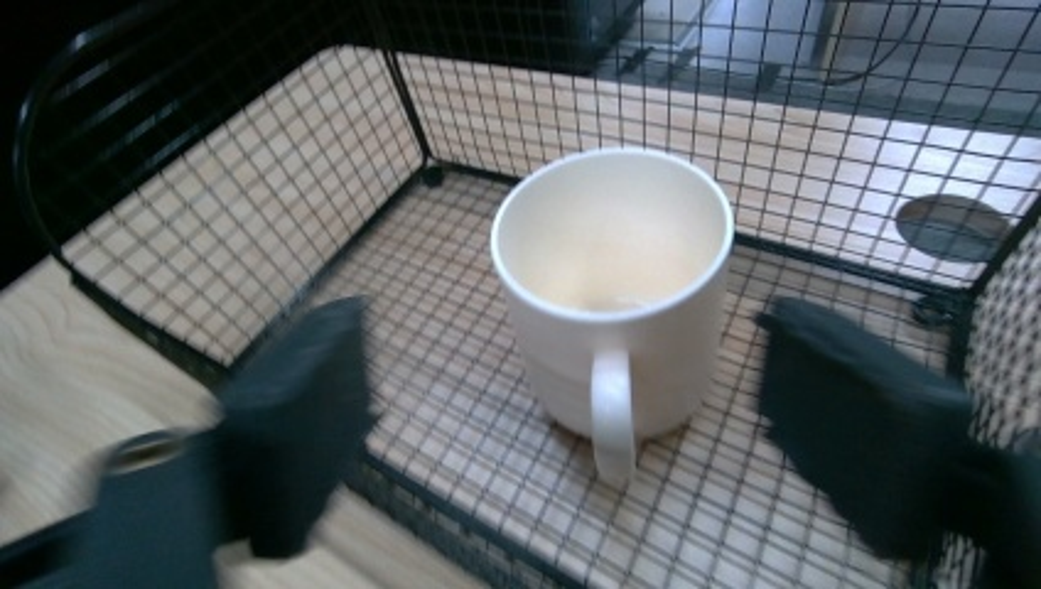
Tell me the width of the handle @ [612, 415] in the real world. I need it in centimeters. I'd estimate 1.1 cm.
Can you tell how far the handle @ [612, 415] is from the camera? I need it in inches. About 6.0 in from the camera.
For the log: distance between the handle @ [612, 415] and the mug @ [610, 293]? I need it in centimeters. Around 11.3 cm.
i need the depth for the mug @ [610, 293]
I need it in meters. Approximately 0.258 m.
